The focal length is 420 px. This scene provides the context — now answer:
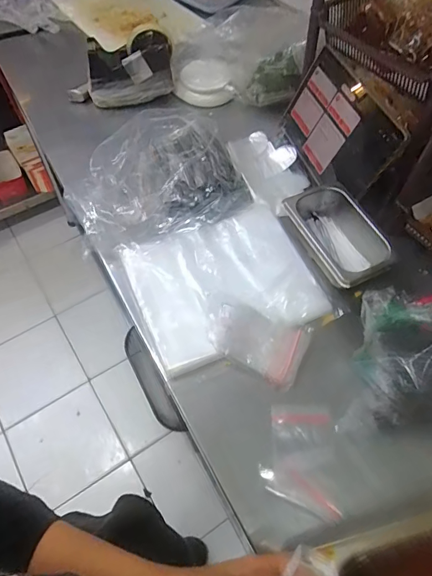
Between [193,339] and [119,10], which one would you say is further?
[119,10]

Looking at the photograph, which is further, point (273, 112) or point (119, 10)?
point (119, 10)

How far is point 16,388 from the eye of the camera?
154.1 centimetres

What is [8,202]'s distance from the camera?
5.606 ft

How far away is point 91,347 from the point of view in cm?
158.6

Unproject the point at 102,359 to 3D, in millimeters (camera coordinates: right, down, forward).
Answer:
(-424, 267, 1555)

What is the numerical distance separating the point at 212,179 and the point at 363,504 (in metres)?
0.50

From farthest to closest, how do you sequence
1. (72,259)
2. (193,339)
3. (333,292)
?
(72,259) → (333,292) → (193,339)

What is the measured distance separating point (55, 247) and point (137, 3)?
109.4cm

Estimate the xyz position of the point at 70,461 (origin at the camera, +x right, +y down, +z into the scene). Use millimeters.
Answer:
(-481, 571, 1377)

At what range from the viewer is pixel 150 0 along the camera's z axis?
3.444 ft

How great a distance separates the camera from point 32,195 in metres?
1.73

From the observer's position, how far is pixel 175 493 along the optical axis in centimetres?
131.7

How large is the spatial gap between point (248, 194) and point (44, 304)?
1.28 metres

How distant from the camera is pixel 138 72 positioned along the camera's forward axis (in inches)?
31.72

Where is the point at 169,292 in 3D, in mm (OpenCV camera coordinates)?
(-68, 7, 611)

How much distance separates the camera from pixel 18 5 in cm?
104.8

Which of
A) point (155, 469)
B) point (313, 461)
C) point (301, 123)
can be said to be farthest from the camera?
point (155, 469)

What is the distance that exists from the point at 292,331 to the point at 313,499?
0.678ft

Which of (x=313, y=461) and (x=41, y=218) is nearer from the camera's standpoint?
(x=313, y=461)

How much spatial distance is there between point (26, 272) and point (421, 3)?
165.7cm

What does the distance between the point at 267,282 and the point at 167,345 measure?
0.17 meters

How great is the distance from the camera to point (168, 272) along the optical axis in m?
0.63
